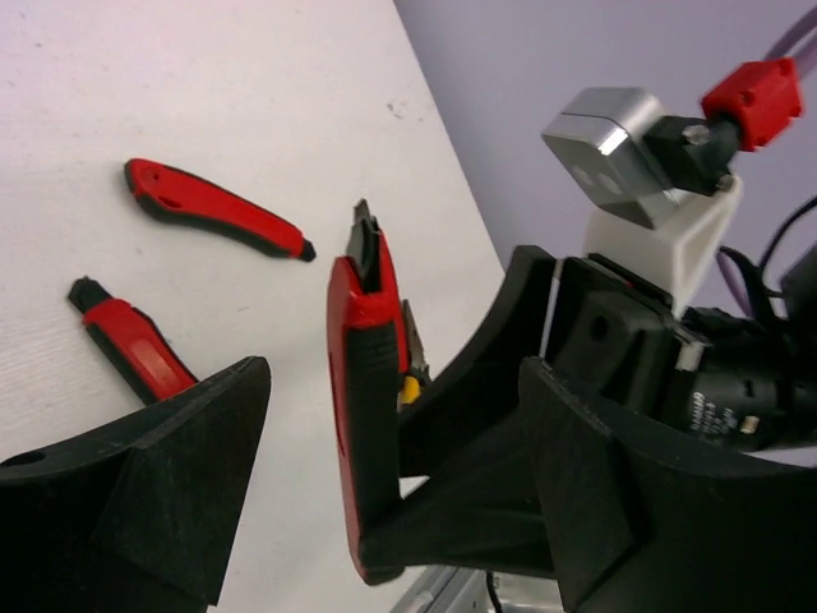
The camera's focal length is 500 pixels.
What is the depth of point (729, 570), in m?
0.055
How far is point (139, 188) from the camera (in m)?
0.324
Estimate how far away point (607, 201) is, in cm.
17.3
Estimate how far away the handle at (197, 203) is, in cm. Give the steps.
Physical size ≈ 13.6 cm
Edges: (126, 181), (303, 237)
Size in the image = sqrt((303 - 126)^2 + (237 - 181)^2) = 186 px
Depth = focal length * physical size / size in the image = 500 * 13.6 / 186 = 36.6 cm
